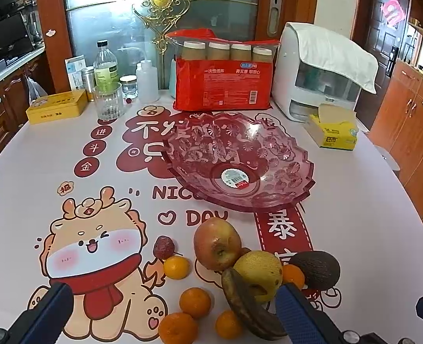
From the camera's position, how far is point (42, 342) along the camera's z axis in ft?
0.18

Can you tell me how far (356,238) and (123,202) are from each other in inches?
17.80

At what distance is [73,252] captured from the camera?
0.31m

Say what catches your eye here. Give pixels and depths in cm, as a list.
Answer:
- red apple (217, 243): 29.0 cm
- strawberry (164, 247): 31.3 cm
- yellow pear (259, 275): 25.8 cm
- browned banana (245, 313): 22.0 cm
- dark avocado (318, 268): 29.4 cm
- yellow tin (57, 106): 58.3 cm

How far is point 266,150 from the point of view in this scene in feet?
1.67

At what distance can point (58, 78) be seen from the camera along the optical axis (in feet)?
2.20

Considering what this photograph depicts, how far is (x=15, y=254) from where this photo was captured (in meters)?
0.28

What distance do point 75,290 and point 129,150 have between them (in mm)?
322

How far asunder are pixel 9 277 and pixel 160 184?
1.047ft

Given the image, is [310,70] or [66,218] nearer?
[66,218]

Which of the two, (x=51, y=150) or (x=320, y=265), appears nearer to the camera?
(x=320, y=265)

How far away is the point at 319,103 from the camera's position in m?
0.63

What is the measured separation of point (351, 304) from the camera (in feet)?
0.99

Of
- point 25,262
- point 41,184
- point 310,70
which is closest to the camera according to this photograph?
point 25,262

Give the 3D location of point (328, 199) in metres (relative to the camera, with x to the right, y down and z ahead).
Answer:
(0.250, 0.047, 0.470)

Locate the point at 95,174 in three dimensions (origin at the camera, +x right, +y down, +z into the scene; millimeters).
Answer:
(-230, -1, 442)

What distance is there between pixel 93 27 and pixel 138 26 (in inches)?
5.92

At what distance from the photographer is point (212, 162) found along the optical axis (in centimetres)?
50.0
